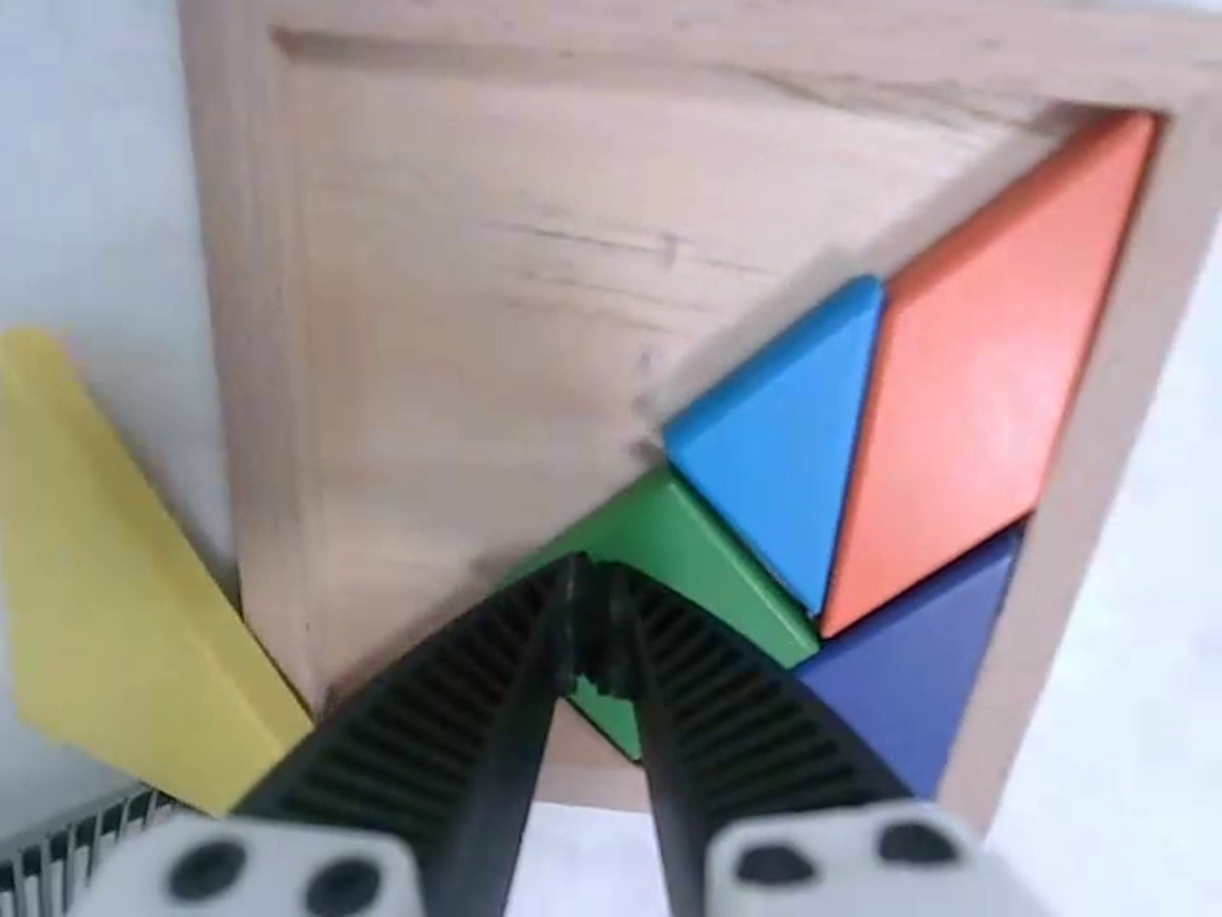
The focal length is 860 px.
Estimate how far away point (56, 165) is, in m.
0.108
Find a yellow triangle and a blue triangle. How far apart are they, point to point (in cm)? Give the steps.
Yellow triangle: pixel (138, 667), depth ≈ 13.0 cm
Blue triangle: pixel (766, 444), depth ≈ 11.3 cm
Offset in the image plane ≈ 9.8 cm
Depth offset = 13.0 - 11.3 = 1.7 cm
Distance = sqrt(offset in the image plane^2 + depth offset^2) = sqrt(9.8^2 + 1.7^2) = 9.9 cm
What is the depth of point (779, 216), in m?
0.109
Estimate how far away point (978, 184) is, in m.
0.106
